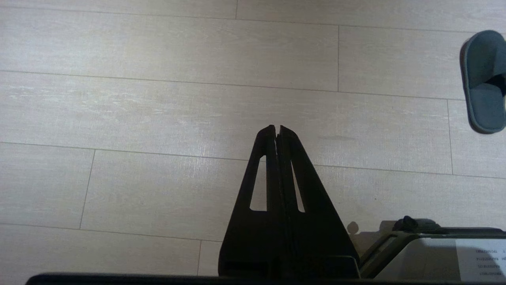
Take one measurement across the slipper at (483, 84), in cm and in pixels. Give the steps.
Real size ≈ 26.7 cm
Endpoints: (483, 31), (483, 133)
Size in the image = 133 - 31 = 102 px
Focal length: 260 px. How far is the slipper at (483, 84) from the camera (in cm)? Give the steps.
Distance from the camera = focal length · real size / size in the image = 260 · 26.7 / 102 = 68.1 cm
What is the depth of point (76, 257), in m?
0.61
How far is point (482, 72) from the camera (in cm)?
64.3
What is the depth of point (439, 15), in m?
0.70
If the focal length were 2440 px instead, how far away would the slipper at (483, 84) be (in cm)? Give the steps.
Distance from the camera = focal length · real size / size in the image = 2440 · 26.7 / 102 = 638.7 cm
